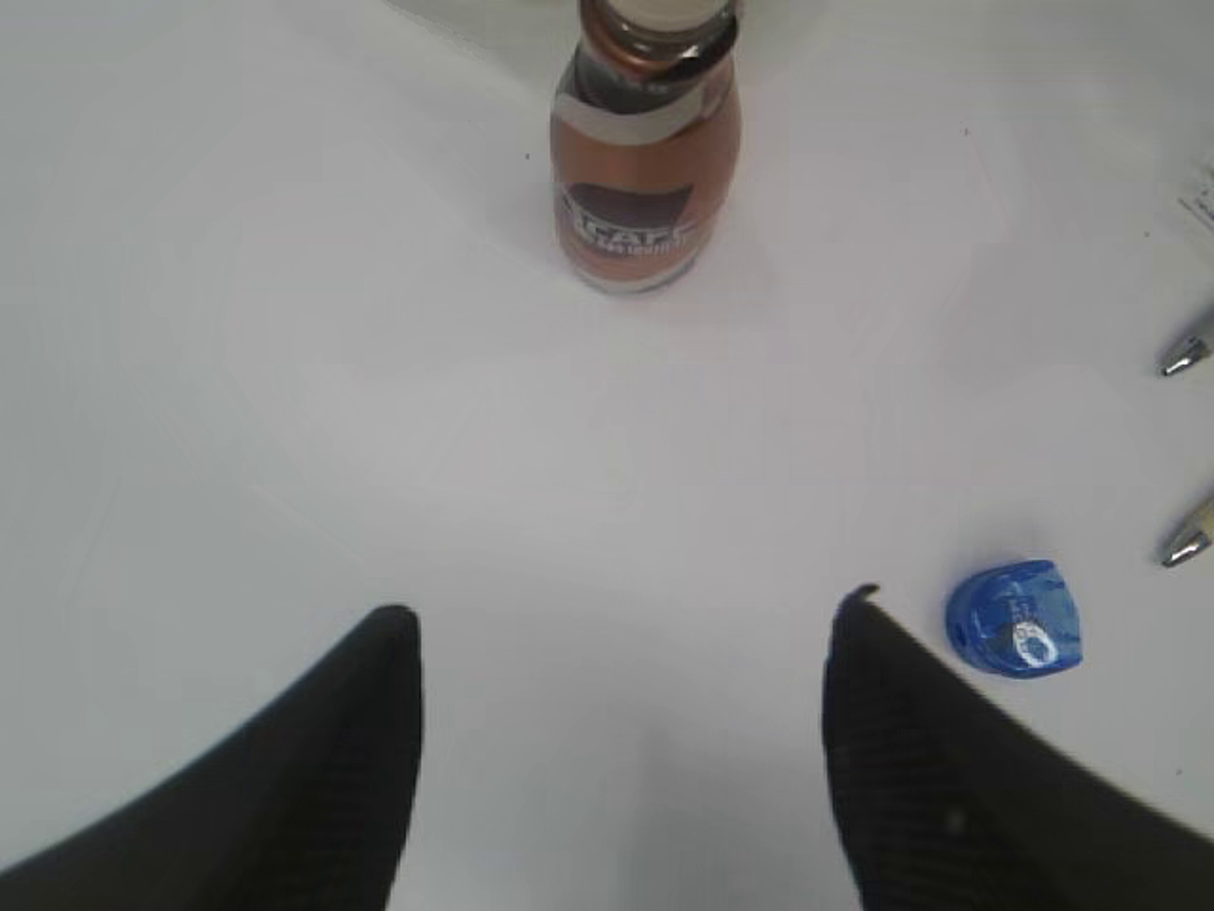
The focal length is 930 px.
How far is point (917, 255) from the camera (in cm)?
35.1
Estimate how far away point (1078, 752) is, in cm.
32.5
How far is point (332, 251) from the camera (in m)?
0.345
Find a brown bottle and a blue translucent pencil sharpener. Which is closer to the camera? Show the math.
Brown bottle: pixel (647, 118), depth ≈ 23.4 cm
Blue translucent pencil sharpener: pixel (1013, 617), depth ≈ 31.0 cm
Compare the depths: 23.4 < 31.0
Closer: brown bottle
